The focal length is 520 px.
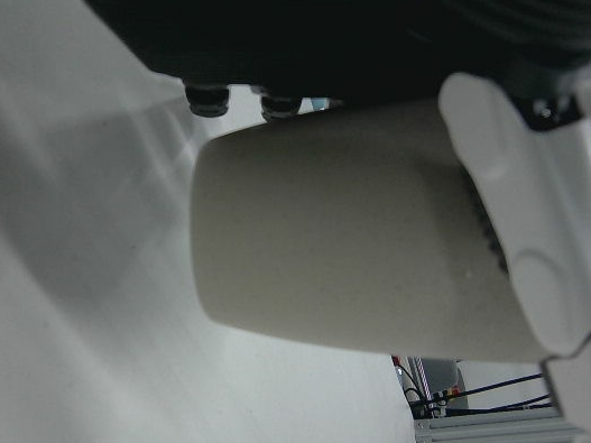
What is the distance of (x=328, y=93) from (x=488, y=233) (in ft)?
0.134

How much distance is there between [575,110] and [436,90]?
0.098 ft

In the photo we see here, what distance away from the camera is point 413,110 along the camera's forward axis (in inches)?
4.20

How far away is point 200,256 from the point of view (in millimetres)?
125

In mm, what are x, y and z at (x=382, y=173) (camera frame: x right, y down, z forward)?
(17, -10, 103)

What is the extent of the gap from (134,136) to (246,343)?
0.400 feet

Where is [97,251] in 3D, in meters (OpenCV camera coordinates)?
(-0.065, 0.010, 0.168)

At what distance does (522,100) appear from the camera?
76 mm

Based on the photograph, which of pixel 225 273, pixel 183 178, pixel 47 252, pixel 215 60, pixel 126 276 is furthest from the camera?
pixel 183 178

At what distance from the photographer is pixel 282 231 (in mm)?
111

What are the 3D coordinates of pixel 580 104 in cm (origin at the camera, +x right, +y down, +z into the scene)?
(4.4, -1.8, 8.0)

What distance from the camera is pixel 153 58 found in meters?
0.097

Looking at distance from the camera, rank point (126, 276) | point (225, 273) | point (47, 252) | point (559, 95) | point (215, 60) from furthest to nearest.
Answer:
point (126, 276)
point (47, 252)
point (225, 273)
point (215, 60)
point (559, 95)

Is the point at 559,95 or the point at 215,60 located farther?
the point at 215,60

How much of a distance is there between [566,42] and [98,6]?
7.1cm

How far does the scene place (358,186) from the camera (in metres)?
0.105

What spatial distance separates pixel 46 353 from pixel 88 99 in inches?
3.50

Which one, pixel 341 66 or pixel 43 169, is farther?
pixel 43 169

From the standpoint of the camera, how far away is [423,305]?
10.2 centimetres

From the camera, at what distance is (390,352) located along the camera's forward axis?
116mm

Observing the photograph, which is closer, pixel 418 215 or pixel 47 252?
pixel 418 215

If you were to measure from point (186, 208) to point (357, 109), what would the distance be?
13.8 cm

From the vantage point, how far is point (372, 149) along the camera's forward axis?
10.6 centimetres
